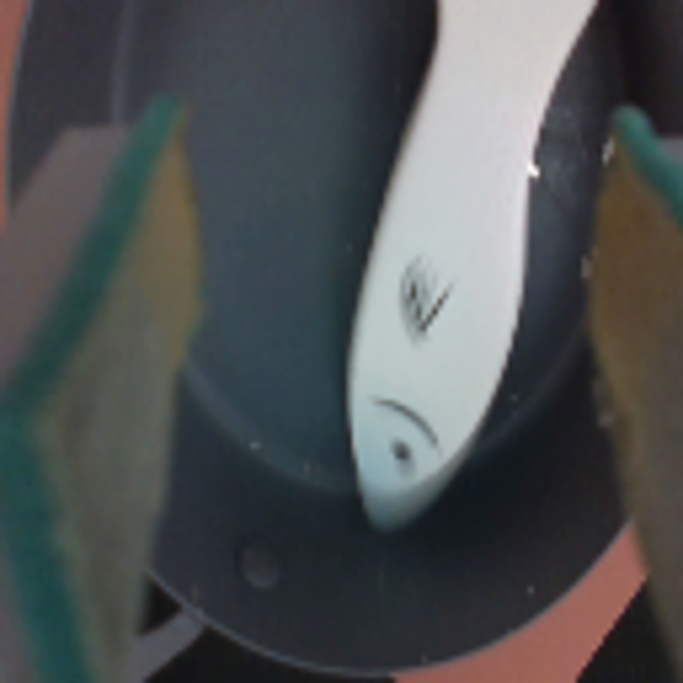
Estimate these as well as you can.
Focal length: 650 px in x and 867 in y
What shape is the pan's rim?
The pan's rim is round.
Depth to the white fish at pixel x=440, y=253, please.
Roughly 14.1 cm
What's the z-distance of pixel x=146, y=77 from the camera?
Roughly 14.6 cm
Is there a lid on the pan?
No, the pan is uncovered.
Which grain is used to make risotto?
rice
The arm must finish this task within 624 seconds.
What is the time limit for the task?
The time limit is 624 seconds.
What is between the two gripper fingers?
a white toy-like fish
